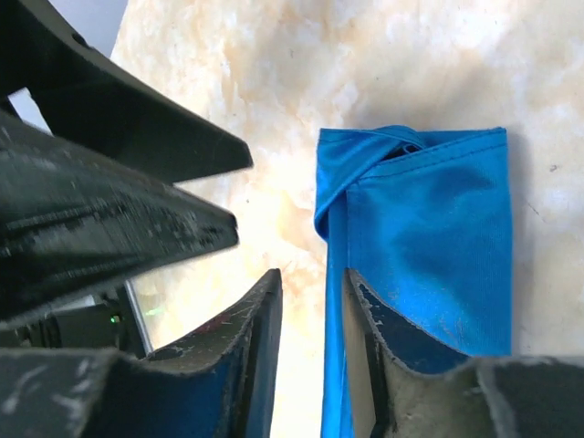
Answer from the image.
Input: What's the z-distance of point [83, 247] from the camera?
A. 0.126 m B. 0.028 m C. 0.060 m
Output: A. 0.126 m
Input: Which of these two is further from the camera: point [349, 27], point [478, 313]?
A. point [478, 313] B. point [349, 27]
Output: B. point [349, 27]
Input: What's the distance to point [513, 56] from the camera position?
A. 0.240 m B. 0.089 m C. 0.146 m
Output: C. 0.146 m
Input: how far away is point [330, 292] from the camera in this shot
A. 0.205 m B. 0.321 m
Output: A. 0.205 m
Input: Depth estimate for point [373, 236], please.
A. 0.366 m B. 0.183 m C. 0.729 m
Output: B. 0.183 m
Input: Estimate how far from the lens point [232, 270] is.
A. 0.153 m B. 0.080 m C. 0.563 m D. 0.294 m
Output: D. 0.294 m
Input: Next, the distance between point [373, 236] and point [330, 292].
A. 0.027 m B. 0.098 m C. 0.041 m D. 0.063 m
Output: C. 0.041 m
